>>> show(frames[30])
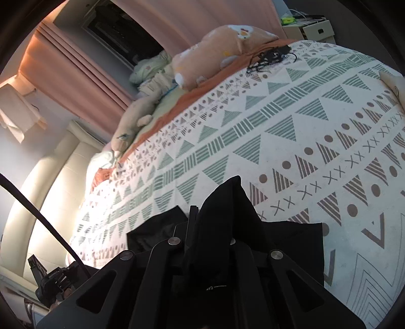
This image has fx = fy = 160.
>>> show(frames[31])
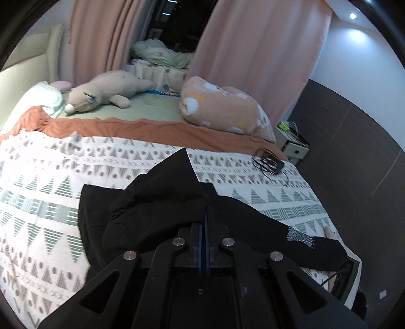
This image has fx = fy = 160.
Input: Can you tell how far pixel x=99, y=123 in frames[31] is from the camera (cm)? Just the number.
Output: 54.7
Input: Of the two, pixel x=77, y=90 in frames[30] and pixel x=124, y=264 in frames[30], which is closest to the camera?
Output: pixel x=124, y=264 in frames[30]
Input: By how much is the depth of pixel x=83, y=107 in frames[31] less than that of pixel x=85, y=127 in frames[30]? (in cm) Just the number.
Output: 76.3
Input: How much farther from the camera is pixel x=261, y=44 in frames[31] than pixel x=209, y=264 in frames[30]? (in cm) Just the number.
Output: 83.4
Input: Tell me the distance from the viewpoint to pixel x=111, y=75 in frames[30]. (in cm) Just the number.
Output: 102.3
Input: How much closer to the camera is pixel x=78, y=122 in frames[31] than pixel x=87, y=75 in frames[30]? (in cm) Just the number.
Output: 43.7
